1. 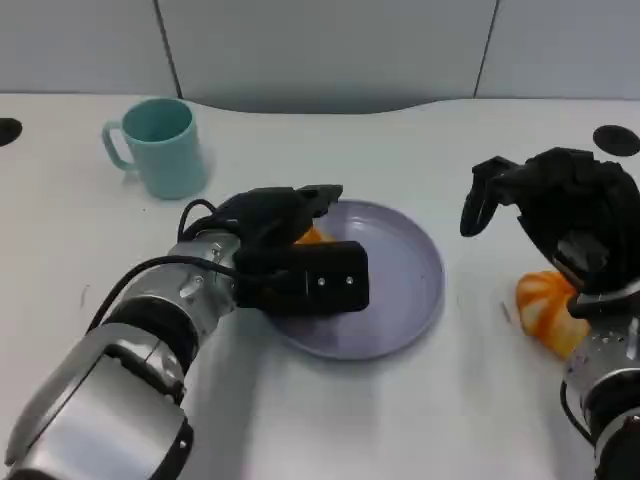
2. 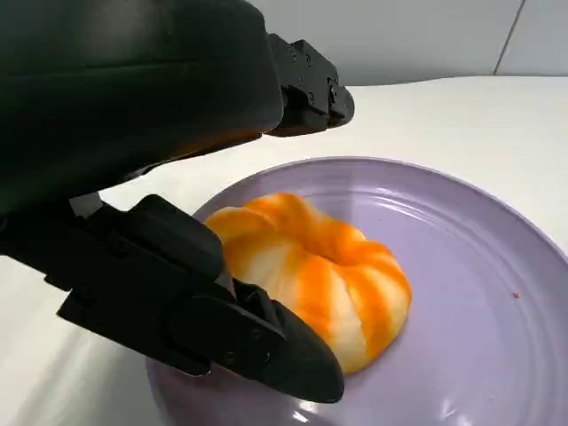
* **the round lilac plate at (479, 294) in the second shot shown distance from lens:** 0.17 m
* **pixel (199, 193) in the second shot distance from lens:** 0.26 m
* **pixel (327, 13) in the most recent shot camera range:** 0.36 m
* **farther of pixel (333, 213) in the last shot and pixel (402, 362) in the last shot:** Pixel (333, 213) in the last shot
